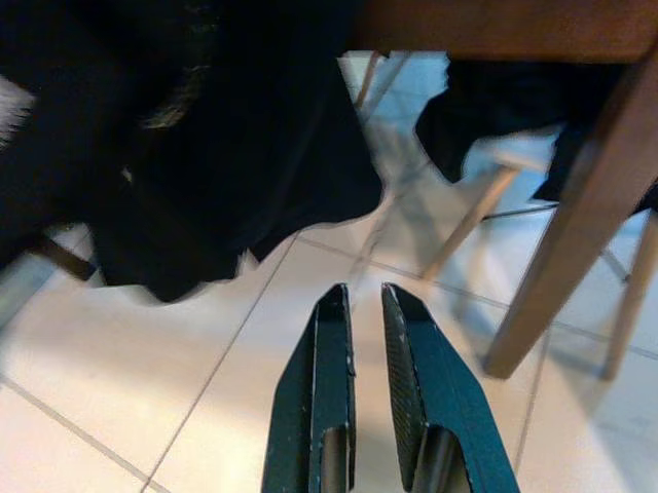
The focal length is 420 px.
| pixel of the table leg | column 577, row 235 |
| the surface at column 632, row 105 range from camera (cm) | 23.8 |
